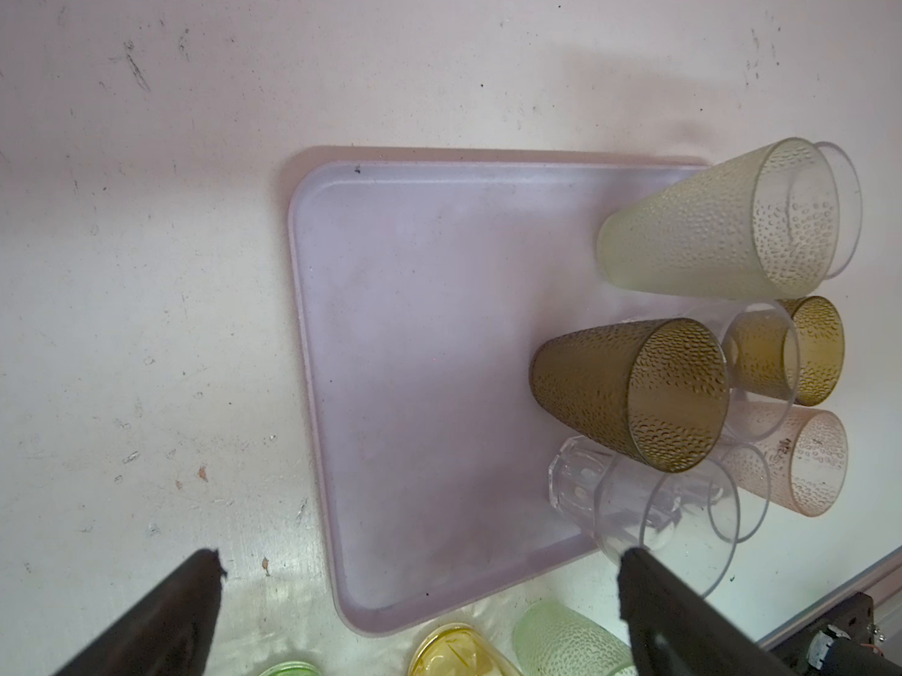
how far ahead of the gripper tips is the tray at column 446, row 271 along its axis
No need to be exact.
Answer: ~0.20 m
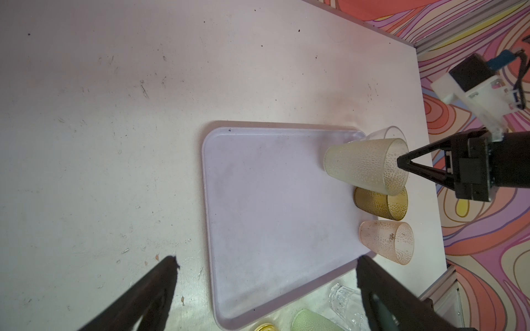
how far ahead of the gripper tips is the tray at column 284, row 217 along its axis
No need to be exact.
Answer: ~0.18 m
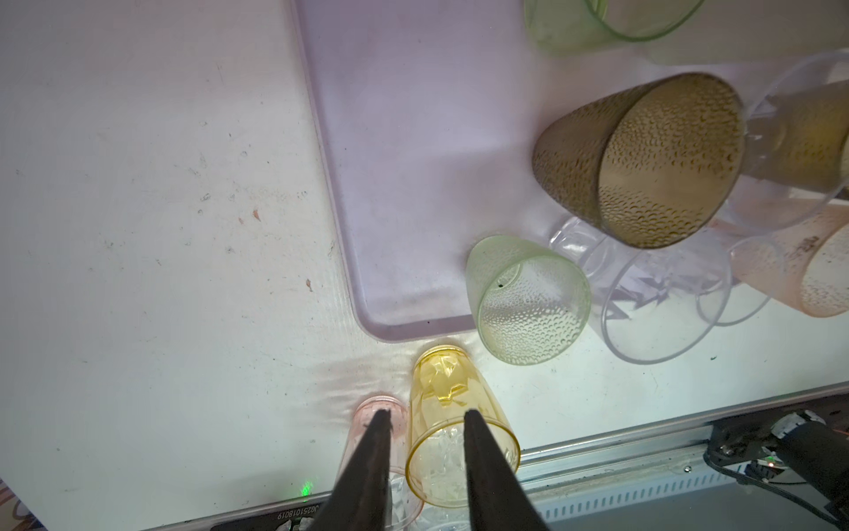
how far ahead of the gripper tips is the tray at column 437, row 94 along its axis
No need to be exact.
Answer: ~0.17 m
